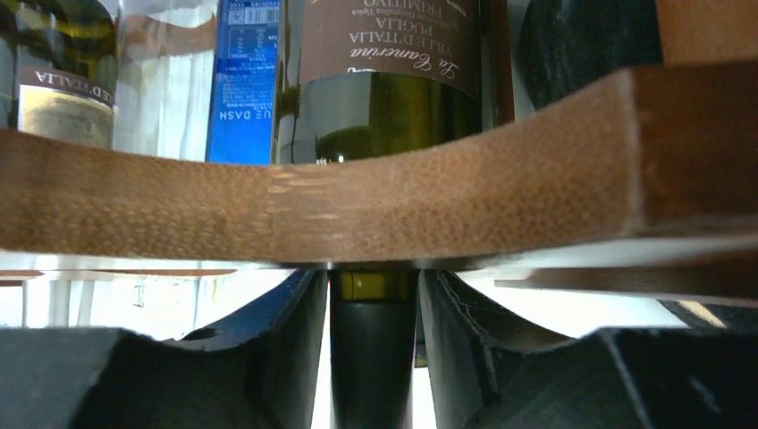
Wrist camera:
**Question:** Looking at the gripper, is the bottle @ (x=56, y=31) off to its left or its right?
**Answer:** Left.

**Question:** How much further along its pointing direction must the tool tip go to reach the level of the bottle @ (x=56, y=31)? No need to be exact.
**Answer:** 21 centimeters.

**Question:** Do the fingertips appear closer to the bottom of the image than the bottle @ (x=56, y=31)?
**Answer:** Yes.

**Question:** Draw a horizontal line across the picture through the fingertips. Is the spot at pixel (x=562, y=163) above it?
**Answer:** Yes.

